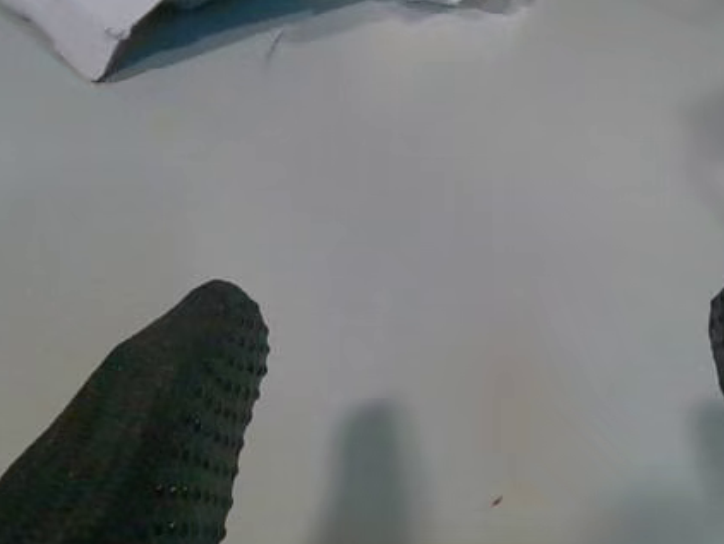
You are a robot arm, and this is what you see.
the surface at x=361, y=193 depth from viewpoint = 215 millimeters
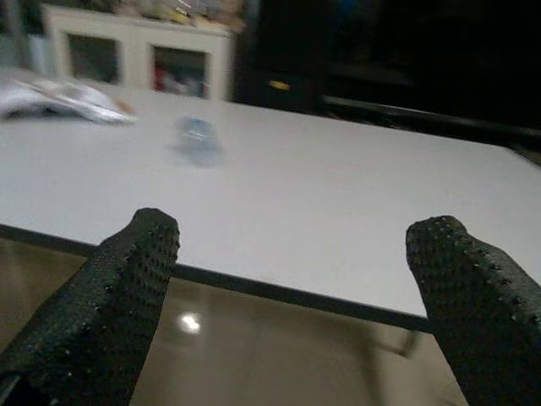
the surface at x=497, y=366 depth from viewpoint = 65 millimeters
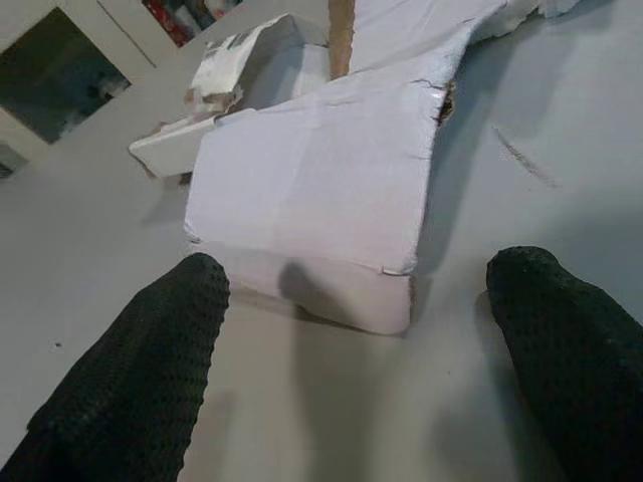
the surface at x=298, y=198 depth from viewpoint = 128 millimeters
